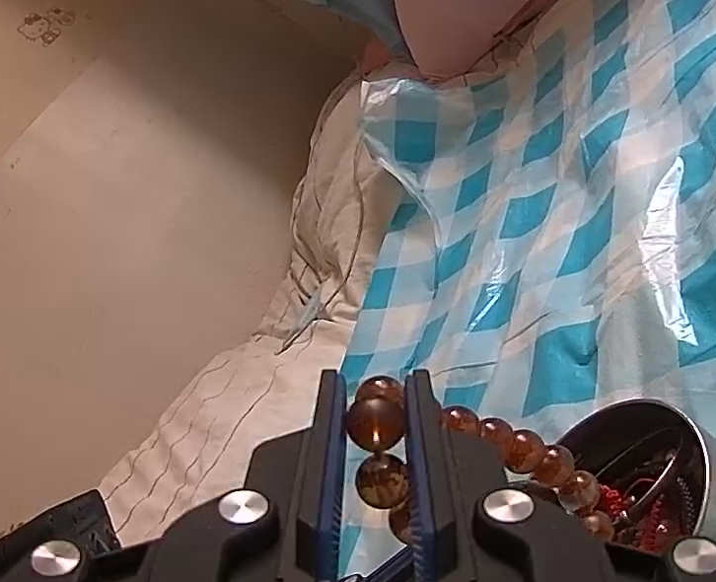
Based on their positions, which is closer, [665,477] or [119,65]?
[665,477]

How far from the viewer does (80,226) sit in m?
0.95

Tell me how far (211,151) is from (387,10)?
42.2 cm

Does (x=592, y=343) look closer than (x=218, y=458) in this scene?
Yes

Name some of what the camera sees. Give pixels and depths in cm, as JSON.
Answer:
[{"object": "beads", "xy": [378, 423], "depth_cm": 12.0}, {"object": "bowl", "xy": [703, 451], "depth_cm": 17.2}]

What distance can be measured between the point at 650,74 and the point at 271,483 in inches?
18.39

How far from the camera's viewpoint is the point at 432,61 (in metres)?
0.90

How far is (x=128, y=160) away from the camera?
40.56 inches

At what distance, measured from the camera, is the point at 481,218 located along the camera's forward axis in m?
0.62

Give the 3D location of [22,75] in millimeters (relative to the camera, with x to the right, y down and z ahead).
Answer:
(-661, -406, 1000)

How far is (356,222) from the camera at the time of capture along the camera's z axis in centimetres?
82.4

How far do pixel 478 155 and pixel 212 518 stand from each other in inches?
27.26

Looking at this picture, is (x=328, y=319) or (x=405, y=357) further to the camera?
(x=328, y=319)

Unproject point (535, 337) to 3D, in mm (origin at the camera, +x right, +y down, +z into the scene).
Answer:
(111, 30, 370)

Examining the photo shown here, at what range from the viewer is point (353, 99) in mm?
957

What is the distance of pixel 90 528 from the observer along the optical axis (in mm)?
175

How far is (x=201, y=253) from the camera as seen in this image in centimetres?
102.0

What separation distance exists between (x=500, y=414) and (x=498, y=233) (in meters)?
0.24
